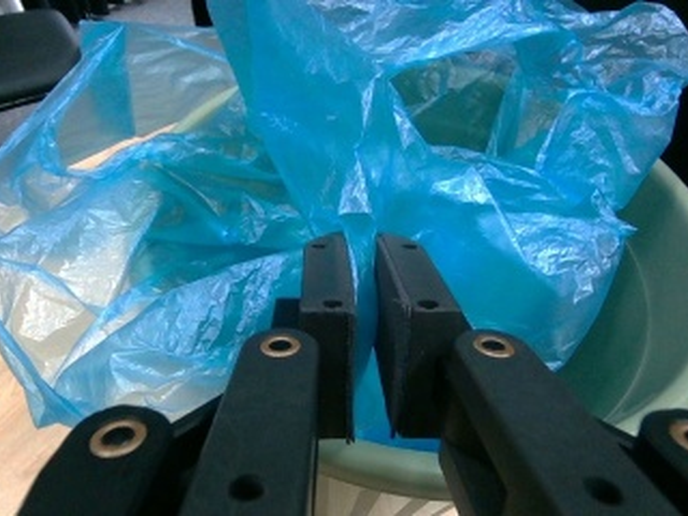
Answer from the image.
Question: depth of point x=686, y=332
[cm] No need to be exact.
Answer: 16

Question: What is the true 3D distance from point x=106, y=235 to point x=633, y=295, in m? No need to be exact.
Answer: 0.21

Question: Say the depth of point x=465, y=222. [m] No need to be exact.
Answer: 0.14

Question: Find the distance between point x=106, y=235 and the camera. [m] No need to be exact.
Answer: 0.16

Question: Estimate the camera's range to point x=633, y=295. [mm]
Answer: 201

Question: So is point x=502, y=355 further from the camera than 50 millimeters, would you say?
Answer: yes

